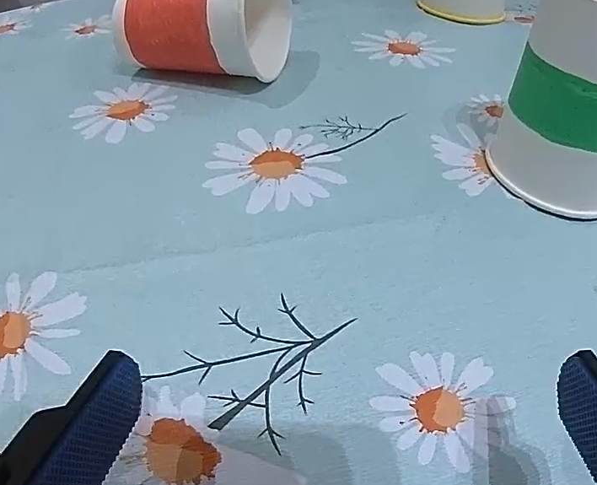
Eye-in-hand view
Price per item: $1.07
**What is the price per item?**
The price per item is $1.07.

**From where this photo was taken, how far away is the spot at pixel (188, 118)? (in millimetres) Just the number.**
257

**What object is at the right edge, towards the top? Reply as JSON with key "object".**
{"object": "white paper cup with a green band"}

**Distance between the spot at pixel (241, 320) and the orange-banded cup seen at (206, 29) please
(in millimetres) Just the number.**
157

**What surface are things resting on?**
A light blue floral tablecloth

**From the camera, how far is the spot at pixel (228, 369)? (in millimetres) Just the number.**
154

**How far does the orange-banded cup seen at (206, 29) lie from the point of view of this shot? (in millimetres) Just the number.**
246

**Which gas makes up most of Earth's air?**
Nitrogen makes up most of Earth's air.

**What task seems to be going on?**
The gripper seems to be getting ready to pick up or arrange the paper cups.

